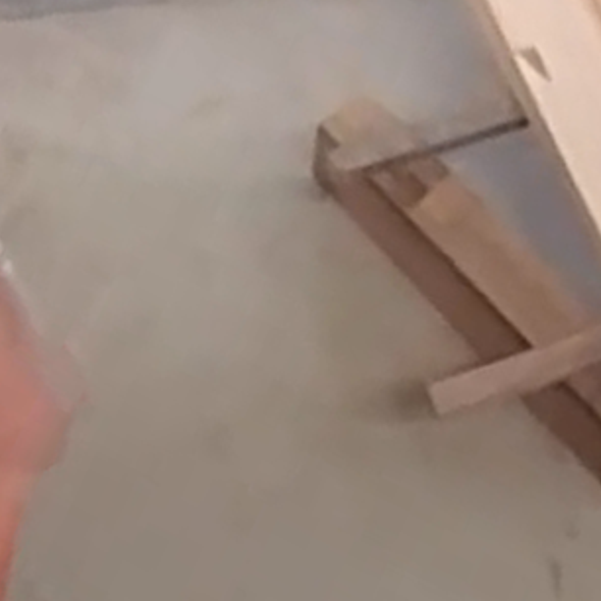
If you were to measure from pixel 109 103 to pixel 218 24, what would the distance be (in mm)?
135

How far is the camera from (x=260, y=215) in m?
1.38

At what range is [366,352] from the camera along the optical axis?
1.33m

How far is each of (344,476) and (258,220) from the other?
10.00 inches

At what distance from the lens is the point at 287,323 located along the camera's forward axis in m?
1.34

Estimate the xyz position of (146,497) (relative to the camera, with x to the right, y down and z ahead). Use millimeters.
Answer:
(-136, 173, 1287)

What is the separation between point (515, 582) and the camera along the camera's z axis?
126.6 cm

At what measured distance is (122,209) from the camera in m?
1.38

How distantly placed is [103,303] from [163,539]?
0.23 meters

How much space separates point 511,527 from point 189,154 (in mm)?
458

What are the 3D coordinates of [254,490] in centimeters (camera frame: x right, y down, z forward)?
(-4.1, 16.6, 129.5)

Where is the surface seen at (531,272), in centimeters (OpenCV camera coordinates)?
(19.4, -2.5, 123.2)

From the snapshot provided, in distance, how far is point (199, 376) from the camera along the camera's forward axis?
1330 millimetres

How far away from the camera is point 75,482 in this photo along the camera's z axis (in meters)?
1.29

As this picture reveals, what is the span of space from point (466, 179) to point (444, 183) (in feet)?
0.11

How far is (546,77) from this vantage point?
4.084 feet

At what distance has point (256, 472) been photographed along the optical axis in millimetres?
1300

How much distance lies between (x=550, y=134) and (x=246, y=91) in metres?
0.32
